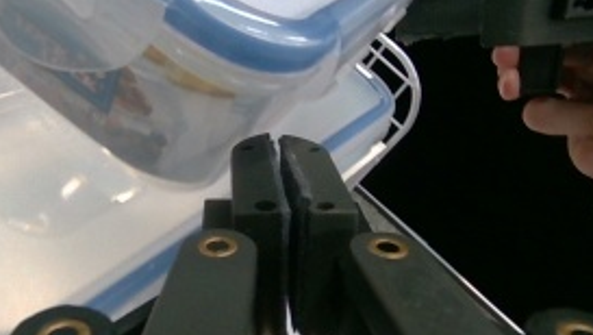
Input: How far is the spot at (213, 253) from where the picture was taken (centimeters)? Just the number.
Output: 7
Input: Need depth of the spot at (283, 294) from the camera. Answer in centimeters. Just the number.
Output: 9
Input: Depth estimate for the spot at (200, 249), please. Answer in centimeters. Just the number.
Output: 7
